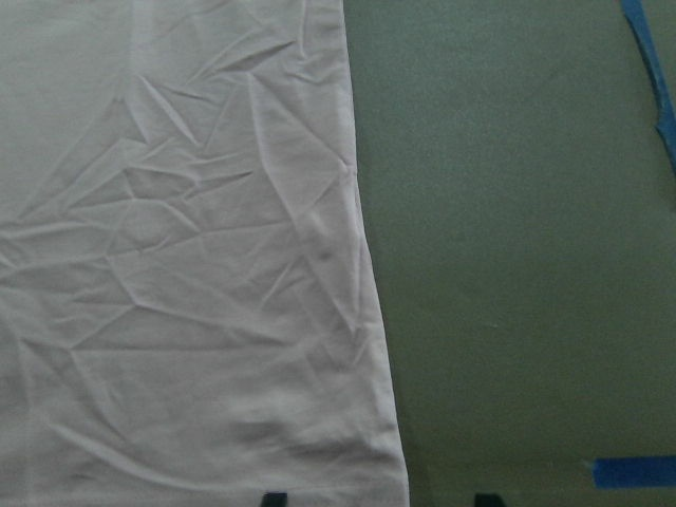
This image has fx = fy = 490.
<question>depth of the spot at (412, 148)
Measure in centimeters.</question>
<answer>The camera is separated from the spot at (412, 148) by 22.4cm.</answer>
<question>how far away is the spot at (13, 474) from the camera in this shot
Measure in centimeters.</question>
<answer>The spot at (13, 474) appears at a camera distance of 19.0cm.</answer>
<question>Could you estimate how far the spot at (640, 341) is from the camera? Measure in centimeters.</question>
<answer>The spot at (640, 341) is at a depth of 19.0cm.</answer>
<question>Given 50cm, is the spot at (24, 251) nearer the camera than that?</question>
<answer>yes</answer>
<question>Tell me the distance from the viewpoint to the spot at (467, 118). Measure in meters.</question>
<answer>Looking through the camera, the spot at (467, 118) is about 0.227m away.</answer>
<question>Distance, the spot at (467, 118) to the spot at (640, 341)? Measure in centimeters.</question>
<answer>Taking depth into account, the spot at (467, 118) and the spot at (640, 341) are 11.9cm apart.</answer>
